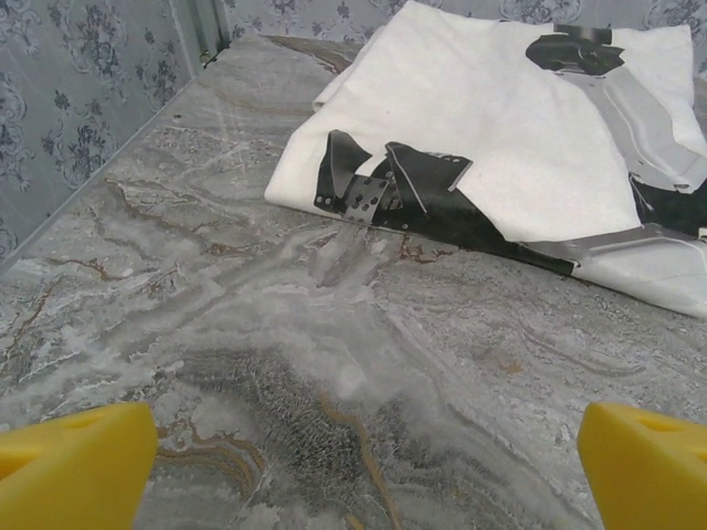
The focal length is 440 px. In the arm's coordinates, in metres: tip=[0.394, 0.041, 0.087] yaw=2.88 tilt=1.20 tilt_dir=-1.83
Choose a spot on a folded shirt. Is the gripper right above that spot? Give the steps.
Folded shirt: at (519, 144)
Where the gripper would land: (362, 513)
Gap right in the picture ≈ 0.078 m
Gap up in the picture ≈ 0.158 m
Picture right, in the arm's axes = (cos(yaw), sin(yaw)) = (cos(2.88), sin(2.88)) = (-0.966, 0.259)
Picture up, in the arm's axes = (-sin(yaw), cos(yaw)) = (-0.259, -0.966)
Move = gap right × picture right + gap up × picture up = 0.078 × (-0.966, 0.259) + 0.158 × (-0.259, -0.966) = (-0.116, -0.132) m
Goal = tip + move = (0.394, 0.041) + (-0.116, -0.132) = (0.278, -0.091) m
Length of the move = √((-0.116)² + (-0.132)²) = 0.176 m
Lined up (within 0.02 m)? 0.176 ≥ 0.02, so no
